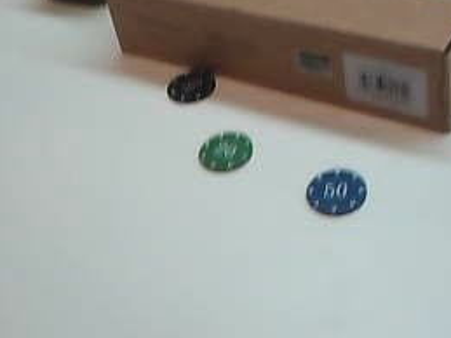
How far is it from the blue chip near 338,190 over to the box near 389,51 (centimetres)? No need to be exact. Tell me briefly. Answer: 10cm
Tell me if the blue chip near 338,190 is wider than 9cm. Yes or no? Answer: No
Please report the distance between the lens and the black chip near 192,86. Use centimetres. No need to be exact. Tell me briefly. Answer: About 62cm.
